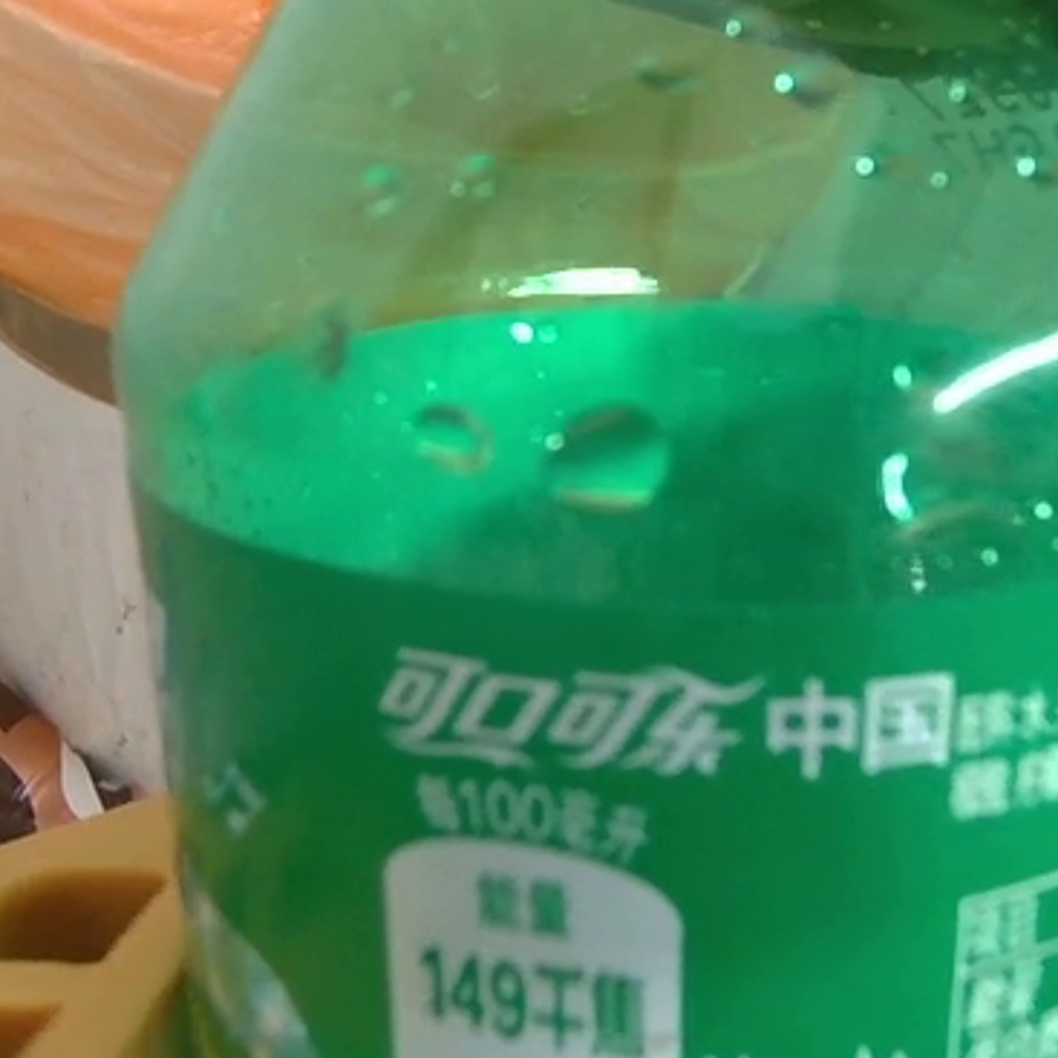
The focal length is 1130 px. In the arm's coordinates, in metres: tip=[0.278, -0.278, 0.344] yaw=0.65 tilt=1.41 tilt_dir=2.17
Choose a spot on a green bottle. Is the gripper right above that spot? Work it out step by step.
Green bottle: at (733, 647)
Where the gripper would land: (701, 789)
Gap right in the picture ≈ -0.014 m, ignoring height (the point only appears right of the landing spot because of the viewpoint)
Gap up in the picture ≈ -0.026 m, ignoring height (the point only appears above the landing spot because of the viewpoint)
Picture right, in the arm's axes = (cos(yaw), sin(yaw)) = (cos(0.65), sin(0.65)) = (0.796, 0.605)
Picture up, in the arm's axes = (-sin(yaw), cos(yaw)) = (-0.605, 0.796)
Move = gap right · picture right + gap up · picture up = -0.014 · (0.796, 0.605) + (-0.026) · (-0.605, 0.796) = (0.005, -0.029) m
Goal = tip + move = (0.278, -0.278) + (0.005, -0.029) = (0.283, -0.307) m
Distance to move = √(0.005² + (-0.029)²) = 0.029 m
Lined up (within 0.02 m)? 0.029 ≥ 0.02, so no
